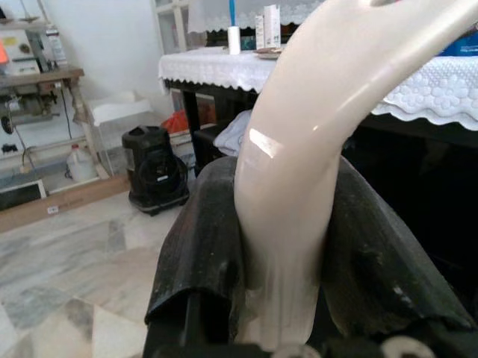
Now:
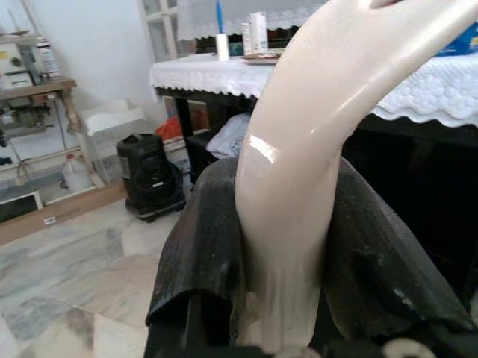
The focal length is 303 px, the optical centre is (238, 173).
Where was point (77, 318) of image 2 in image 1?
[76, 309]
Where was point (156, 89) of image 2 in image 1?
[164, 81]
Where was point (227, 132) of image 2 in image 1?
[235, 127]
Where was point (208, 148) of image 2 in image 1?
[215, 143]
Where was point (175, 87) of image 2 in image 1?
[184, 80]
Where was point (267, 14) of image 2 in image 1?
[280, 8]
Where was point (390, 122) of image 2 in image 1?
[406, 123]
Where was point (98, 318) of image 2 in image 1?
[98, 310]
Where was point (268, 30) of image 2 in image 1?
[281, 24]
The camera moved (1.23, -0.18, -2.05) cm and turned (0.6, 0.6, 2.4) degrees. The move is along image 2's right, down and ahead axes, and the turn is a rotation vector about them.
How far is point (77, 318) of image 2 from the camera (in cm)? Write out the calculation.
Match in image 1: (76, 309)
Lens distortion: small
With the camera's turn undone = (76, 309) rotated by (-0.6, -0.6, -2.4) degrees = (77, 320)
Disparity in y = 320 - 318 = 2 px, too small to triangulate
Estimated depth: about 105.5 cm
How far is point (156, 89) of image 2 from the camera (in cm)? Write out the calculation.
Match in image 1: (164, 81)
Lens distortion: small
With the camera's turn undone = (164, 81) rotated by (-0.6, -0.6, -2.4) degrees = (157, 87)
Disparity in y = 87 - 89 = -2 px, too small to triangulate
Estimated depth: about 149.9 cm
